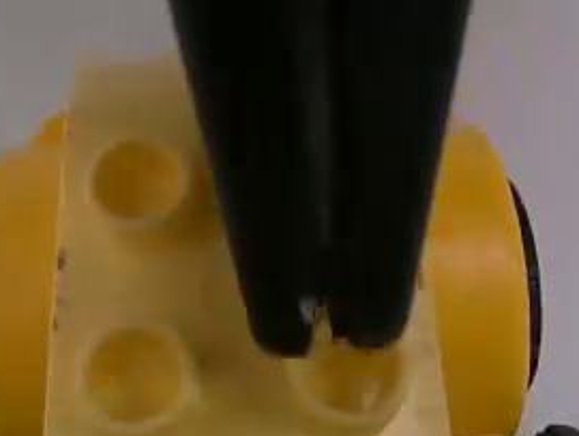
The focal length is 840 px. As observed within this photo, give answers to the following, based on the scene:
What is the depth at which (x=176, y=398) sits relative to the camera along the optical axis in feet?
0.206

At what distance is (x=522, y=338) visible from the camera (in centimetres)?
8.1

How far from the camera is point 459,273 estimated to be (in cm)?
7.9

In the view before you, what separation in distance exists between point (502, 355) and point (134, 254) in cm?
3.6

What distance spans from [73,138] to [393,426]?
0.035 metres

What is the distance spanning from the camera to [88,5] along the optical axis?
0.430 ft

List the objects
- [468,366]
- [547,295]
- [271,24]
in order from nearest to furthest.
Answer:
[271,24]
[468,366]
[547,295]

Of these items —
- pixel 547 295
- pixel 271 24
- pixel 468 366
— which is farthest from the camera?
pixel 547 295

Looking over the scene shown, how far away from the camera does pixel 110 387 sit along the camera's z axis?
2.57 inches

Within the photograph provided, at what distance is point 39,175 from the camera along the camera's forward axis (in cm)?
8.2

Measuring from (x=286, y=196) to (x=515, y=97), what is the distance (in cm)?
8.1

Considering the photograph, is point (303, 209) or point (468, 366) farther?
point (468, 366)

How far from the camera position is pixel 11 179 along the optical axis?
0.269 feet

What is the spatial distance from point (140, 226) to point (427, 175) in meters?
0.025

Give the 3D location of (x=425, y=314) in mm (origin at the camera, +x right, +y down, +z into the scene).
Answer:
(11, 8, 68)

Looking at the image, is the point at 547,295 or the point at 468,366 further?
the point at 547,295

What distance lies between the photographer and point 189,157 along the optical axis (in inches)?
2.82

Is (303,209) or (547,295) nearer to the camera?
(303,209)

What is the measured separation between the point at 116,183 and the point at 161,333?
0.015m

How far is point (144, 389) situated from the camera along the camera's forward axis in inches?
2.55

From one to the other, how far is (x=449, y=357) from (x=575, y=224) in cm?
4.7

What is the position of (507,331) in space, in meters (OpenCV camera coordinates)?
(0.020, 0.011, 0.080)

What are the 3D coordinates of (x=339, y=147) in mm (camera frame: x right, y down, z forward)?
(3, -4, 52)
